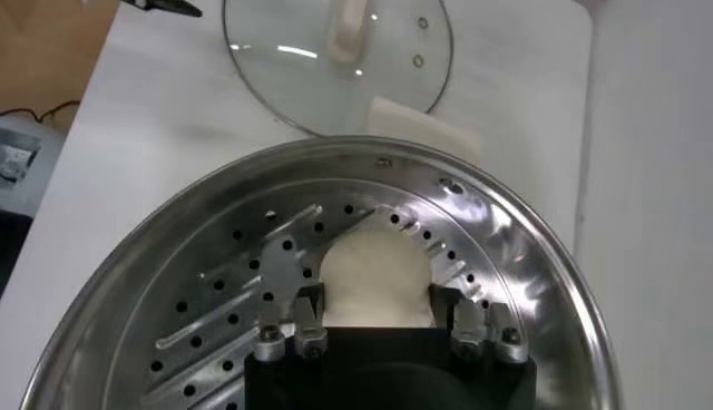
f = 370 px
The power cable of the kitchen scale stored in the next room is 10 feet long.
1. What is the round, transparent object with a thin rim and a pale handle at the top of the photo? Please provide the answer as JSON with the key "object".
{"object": "glass lid"}
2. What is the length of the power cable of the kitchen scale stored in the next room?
The power cable of the kitchen scale is 10 feet long.
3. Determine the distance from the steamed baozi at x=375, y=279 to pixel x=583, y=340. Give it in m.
0.124 meters.
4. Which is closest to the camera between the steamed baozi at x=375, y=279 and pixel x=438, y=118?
The steamed baozi at x=375, y=279.
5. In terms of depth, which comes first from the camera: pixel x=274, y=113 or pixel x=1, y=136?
Pixel x=274, y=113.
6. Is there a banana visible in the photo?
No, there is not.
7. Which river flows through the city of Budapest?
The Danube flows through Budapest.
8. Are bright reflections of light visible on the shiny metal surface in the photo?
Yes, bright reflections are visible on the shiny metal surface.
